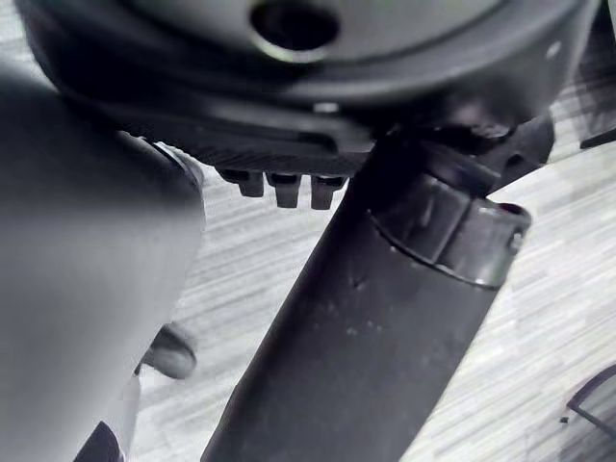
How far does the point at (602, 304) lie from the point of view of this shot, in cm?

86.3 cm

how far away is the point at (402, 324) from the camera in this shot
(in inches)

2.5 in

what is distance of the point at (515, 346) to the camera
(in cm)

81.1 cm

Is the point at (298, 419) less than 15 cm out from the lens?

yes

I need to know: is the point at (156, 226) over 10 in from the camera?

no

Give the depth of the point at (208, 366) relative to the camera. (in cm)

56.7 cm

